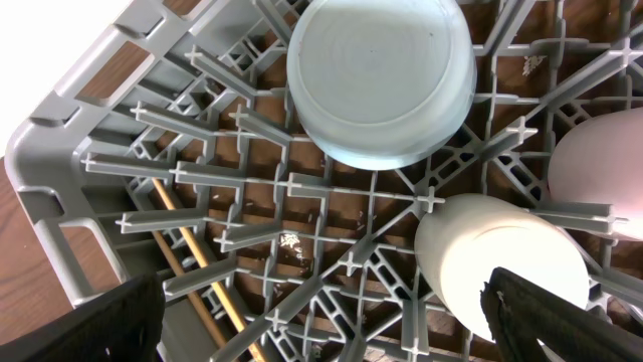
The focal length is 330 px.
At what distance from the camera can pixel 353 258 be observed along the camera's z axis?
18.1cm

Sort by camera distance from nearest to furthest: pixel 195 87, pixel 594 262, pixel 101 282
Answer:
pixel 594 262
pixel 195 87
pixel 101 282

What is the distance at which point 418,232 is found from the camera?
22.1 cm

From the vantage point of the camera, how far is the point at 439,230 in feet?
0.556

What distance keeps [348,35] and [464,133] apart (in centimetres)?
11.2

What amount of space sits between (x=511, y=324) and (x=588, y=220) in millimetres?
103

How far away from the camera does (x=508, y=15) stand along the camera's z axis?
0.599 ft

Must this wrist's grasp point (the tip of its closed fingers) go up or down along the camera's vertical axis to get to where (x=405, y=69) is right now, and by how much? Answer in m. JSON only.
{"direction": "up", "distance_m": 0.090}

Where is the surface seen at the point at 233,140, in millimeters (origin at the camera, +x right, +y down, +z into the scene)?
(-75, -35, 290)

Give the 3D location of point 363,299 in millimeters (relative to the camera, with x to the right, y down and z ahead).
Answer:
(33, 87, 238)

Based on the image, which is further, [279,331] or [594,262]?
[279,331]

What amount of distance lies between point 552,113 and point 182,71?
0.283m

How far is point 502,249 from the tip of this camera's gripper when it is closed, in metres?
0.087

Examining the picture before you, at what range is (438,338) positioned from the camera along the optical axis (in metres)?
0.241

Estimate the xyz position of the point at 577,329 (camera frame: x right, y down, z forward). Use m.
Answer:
(0.050, 0.029, 0.062)

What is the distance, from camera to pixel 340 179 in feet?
0.853

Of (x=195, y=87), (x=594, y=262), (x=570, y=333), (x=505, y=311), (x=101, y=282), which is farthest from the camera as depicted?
(x=101, y=282)

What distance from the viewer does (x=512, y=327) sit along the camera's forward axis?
0.083 m

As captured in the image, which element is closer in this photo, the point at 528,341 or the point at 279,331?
the point at 528,341

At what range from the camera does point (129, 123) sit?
0.970ft

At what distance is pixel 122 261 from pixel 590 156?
0.314 meters

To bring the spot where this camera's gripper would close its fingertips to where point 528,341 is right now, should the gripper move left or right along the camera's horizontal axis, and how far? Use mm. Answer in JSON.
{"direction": "right", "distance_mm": 53}

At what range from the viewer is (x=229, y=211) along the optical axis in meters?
0.271

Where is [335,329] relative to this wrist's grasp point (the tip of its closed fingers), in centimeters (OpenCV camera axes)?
(1.3, 7.9, 15.3)

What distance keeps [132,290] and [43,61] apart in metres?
0.360

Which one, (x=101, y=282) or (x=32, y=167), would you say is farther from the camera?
(x=101, y=282)

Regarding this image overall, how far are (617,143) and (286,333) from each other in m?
0.238
